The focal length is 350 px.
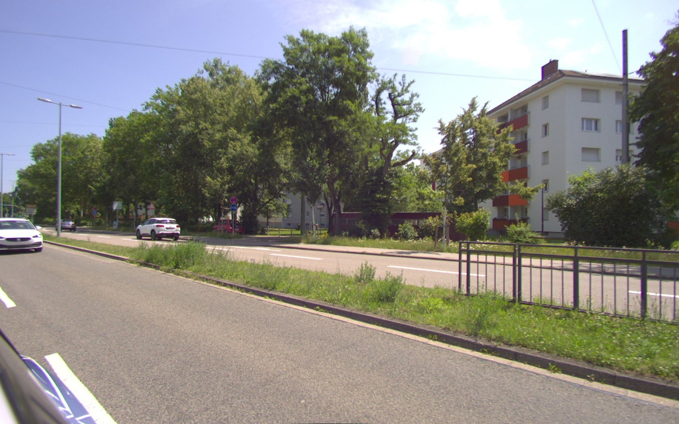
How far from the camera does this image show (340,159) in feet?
99.2

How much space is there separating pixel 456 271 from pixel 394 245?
8699 millimetres

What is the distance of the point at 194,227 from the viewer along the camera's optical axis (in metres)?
41.8

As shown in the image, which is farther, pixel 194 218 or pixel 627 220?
pixel 194 218

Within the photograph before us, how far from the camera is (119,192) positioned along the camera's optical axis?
50919mm

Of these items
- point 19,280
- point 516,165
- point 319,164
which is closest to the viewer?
point 19,280

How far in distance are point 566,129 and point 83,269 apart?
119ft

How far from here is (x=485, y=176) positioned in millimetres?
27822

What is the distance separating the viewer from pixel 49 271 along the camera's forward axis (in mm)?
9667

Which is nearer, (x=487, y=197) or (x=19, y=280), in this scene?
(x=19, y=280)

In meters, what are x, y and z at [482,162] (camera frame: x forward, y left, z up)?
(27.54, -11.54, 3.68)

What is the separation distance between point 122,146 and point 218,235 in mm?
35318

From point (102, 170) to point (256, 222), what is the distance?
110ft

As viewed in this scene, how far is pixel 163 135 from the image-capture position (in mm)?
40882

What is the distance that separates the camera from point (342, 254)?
51.9 ft

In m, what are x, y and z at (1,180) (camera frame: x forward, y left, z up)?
(40.41, 38.09, 3.35)

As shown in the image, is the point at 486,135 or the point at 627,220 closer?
the point at 627,220

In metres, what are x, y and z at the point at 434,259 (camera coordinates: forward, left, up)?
(14.03, -3.97, -1.88)

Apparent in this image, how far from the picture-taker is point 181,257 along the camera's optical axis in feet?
31.0

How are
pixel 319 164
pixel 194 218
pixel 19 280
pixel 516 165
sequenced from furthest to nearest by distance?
pixel 194 218, pixel 516 165, pixel 319 164, pixel 19 280

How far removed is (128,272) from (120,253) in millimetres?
4427

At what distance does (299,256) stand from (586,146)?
102 ft

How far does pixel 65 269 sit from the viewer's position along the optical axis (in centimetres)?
993
